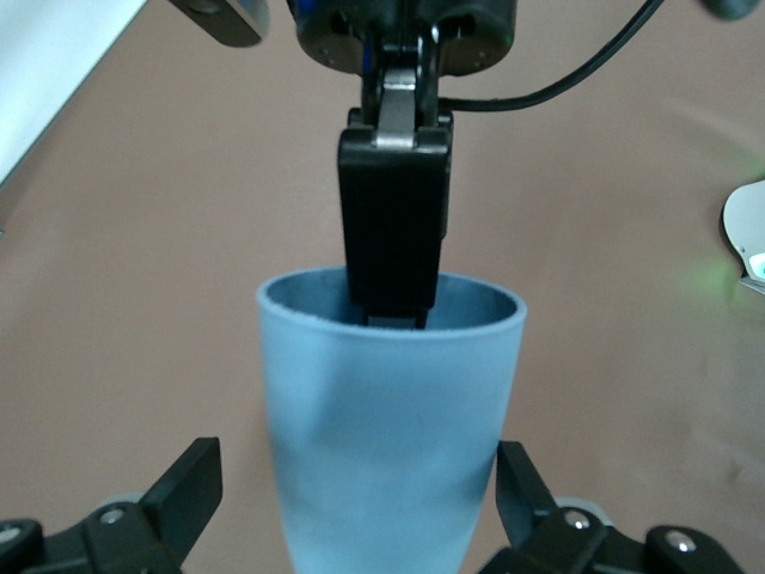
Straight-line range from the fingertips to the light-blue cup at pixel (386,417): 4.8 cm.
